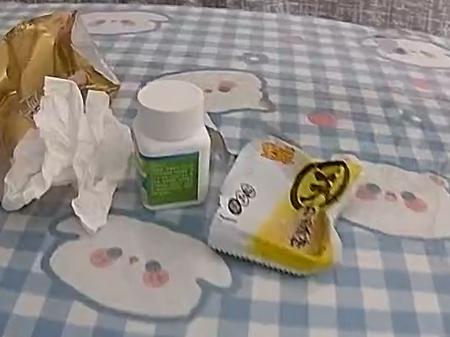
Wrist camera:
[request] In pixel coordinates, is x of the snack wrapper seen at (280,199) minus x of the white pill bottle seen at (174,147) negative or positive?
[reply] positive
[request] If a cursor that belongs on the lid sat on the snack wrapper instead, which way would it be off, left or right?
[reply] right
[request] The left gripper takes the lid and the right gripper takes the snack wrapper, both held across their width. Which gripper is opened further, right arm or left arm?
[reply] right arm
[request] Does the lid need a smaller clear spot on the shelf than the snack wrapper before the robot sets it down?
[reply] yes
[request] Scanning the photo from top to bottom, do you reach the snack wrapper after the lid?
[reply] yes
